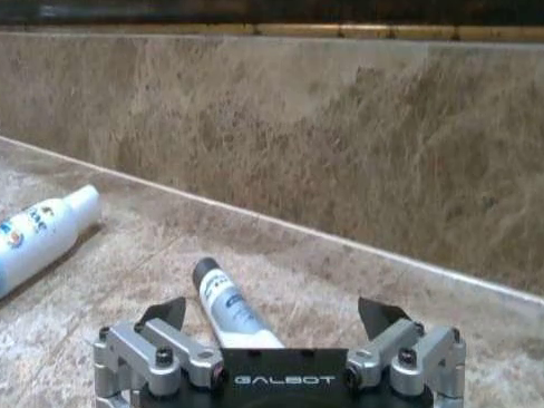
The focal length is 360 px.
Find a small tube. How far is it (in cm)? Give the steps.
Pixel: (225, 306)
Endpoints: (212, 327), (245, 300)
Size in pixels = sqrt((245 - 212)**2 + (327 - 300)**2) = 43 px
True size ~ 2.5 cm
Distance from the camera = focal length * true size / size in pixels = 360 * 2.5 / 43 = 20.9 cm
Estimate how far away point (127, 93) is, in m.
0.396
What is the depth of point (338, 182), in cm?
29.2
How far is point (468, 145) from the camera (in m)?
0.236
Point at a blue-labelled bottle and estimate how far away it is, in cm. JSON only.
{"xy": [0, 246], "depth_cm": 26.2}
